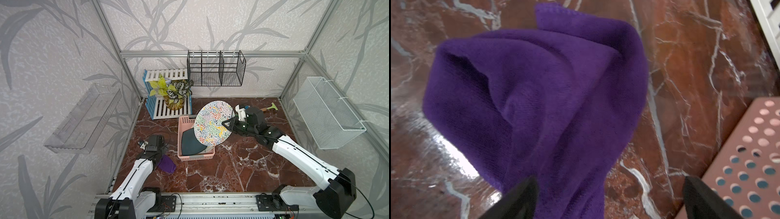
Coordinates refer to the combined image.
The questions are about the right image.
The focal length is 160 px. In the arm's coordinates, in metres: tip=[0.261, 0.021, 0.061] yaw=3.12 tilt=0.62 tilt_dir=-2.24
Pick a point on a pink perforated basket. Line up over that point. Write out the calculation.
Pink perforated basket: pixel (771, 157)
Where the gripper would land: (586, 155)
Gap right in the image ≈ 0.171 m
Gap up in the image ≈ -0.008 m
Image right, in the arm's axes = (cos(yaw), sin(yaw)) = (cos(3.12), sin(3.12)) = (-1.000, 0.022)
Image up, in the arm's axes = (-sin(yaw), cos(yaw)) = (-0.022, -1.000)
Move = gap right × image right + gap up × image up = 0.171 × (-1.000, 0.022) + (-0.008) × (-0.022, -1.000) = (-0.171, 0.012) m
Goal = tip + move = (0.261, 0.021) + (-0.171, 0.012) = (0.090, 0.033) m
Length of the move = √((-0.171)² + 0.012²) = 0.171 m
Lined up already (within 0.02 m)? 0.171 ≥ 0.02, so no
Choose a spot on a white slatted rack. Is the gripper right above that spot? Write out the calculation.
White slatted rack: pixel (771, 13)
Where the gripper would land: (586, 155)
Gap right in the image ≈ 0.246 m
Gap up in the image ≈ 0.150 m
Image right, in the arm's axes = (cos(yaw), sin(yaw)) = (cos(3.12), sin(3.12)) = (-1.000, 0.022)
Image up, in the arm's axes = (-sin(yaw), cos(yaw)) = (-0.022, -1.000)
Move = gap right × image right + gap up × image up = 0.246 × (-1.000, 0.022) + 0.150 × (-0.022, -1.000) = (-0.249, -0.145) m
Goal = tip + move = (0.261, 0.021) + (-0.249, -0.145) = (0.012, -0.124) m
Length of the move = √((-0.249)² + (-0.145)²) = 0.288 m
Lined up (within 0.02 m)? 0.288 ≥ 0.02, so no
